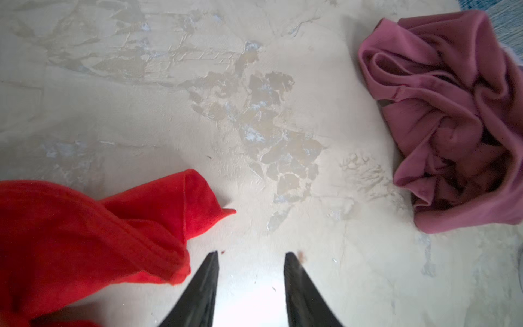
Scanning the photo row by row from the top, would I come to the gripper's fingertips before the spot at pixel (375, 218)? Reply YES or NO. NO
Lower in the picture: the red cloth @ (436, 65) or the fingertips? the fingertips
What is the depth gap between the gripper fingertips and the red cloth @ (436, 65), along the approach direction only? 0.193 metres
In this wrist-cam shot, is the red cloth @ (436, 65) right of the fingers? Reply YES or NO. YES
